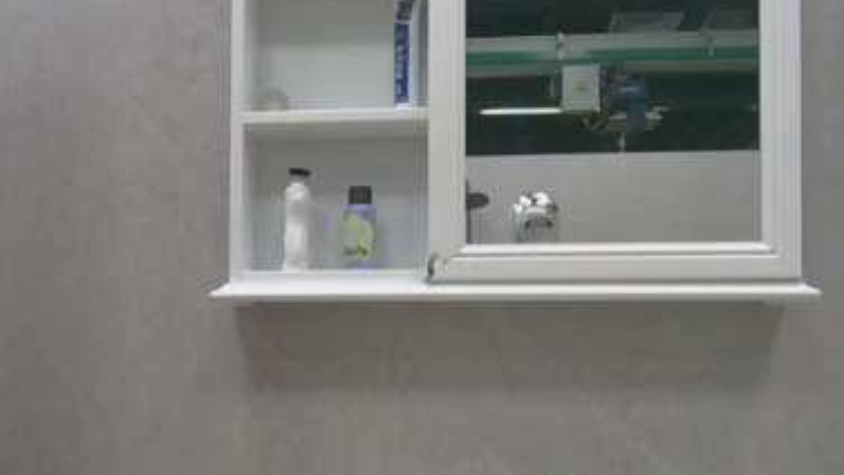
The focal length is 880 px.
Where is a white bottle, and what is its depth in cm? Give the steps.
Pixel: (296, 196)
Edge pixels: (298, 169), (298, 269)
Apparent size = 269 - 169 = 100 px
Physical size ≈ 3.9 cm
Distance = focal length * physical size / apparent size = 880 * 3.9 / 100 = 34.3 cm
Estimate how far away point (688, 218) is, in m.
0.324
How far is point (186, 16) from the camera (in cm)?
36.0
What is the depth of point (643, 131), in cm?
32.8
